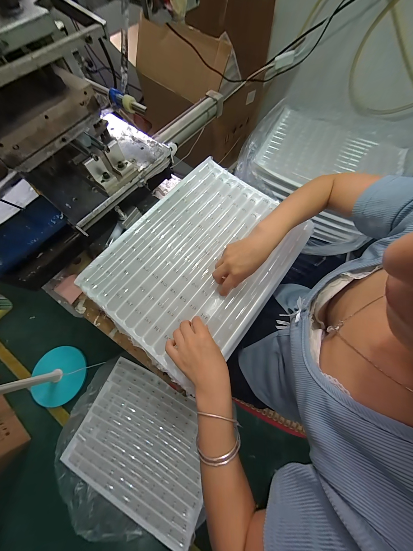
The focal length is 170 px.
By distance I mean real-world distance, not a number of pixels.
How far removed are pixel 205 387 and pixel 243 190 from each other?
0.451m

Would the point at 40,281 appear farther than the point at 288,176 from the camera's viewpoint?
No

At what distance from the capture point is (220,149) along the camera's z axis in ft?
2.819

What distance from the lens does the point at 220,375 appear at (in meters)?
0.247

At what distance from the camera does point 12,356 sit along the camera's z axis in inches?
38.16

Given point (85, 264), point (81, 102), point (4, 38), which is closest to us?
point (4, 38)

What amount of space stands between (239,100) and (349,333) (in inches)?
38.25

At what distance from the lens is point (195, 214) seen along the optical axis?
17.11 inches

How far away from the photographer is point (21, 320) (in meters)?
1.019

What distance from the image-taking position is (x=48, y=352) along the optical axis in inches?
37.13

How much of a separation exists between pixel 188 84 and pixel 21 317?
1.428m

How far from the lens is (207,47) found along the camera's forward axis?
1.954 ft

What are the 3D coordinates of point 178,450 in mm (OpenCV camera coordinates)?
(-93, 573, 574)

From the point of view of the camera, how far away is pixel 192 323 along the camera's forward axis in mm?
302

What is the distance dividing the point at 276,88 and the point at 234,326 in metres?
0.994

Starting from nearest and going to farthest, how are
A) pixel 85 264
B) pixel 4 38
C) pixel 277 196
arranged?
pixel 4 38, pixel 85 264, pixel 277 196

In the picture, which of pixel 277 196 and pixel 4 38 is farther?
pixel 277 196

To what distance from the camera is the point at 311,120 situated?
657 millimetres

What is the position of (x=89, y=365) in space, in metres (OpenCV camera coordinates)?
(-0.588, 0.455, 0.879)

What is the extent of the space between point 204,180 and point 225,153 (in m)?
0.572

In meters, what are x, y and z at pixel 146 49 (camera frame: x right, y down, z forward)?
(-0.189, -0.706, 0.545)

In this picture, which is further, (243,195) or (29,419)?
(29,419)

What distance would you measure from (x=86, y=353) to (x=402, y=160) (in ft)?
5.206
